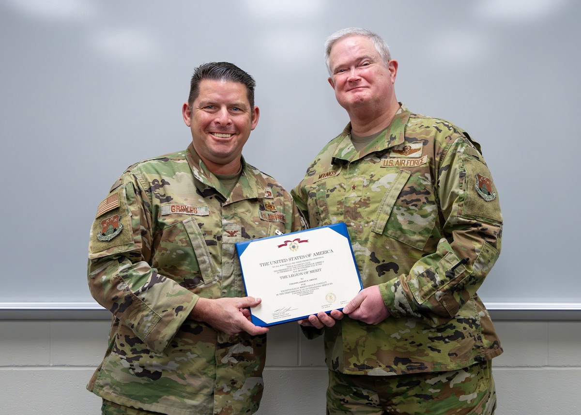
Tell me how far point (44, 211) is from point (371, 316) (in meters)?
1.54

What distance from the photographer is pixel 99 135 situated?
1.85 m

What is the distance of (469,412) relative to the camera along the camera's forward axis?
4.42ft

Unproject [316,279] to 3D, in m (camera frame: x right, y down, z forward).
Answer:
(0.09, 0.25, 1.37)

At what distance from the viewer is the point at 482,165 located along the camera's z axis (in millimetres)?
1383

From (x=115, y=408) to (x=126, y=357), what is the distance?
172 mm

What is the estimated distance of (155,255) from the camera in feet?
4.48

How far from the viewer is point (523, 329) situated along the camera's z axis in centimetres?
187

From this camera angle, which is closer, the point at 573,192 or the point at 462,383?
the point at 462,383

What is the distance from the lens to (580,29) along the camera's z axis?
6.17 ft

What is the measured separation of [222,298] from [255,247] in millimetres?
204

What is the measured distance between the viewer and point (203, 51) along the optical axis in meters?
1.86

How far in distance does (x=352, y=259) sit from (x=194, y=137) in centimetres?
73

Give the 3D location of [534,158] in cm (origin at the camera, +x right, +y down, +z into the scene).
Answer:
(116, -23, 188)

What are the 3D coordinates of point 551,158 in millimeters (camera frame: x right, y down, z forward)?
(1238, -232, 1880)

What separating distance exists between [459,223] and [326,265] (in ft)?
1.55

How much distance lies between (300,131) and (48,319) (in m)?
1.45

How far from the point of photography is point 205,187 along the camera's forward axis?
1.45 meters

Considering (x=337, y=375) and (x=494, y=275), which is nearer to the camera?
(x=337, y=375)

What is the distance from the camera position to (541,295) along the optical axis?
74.3 inches
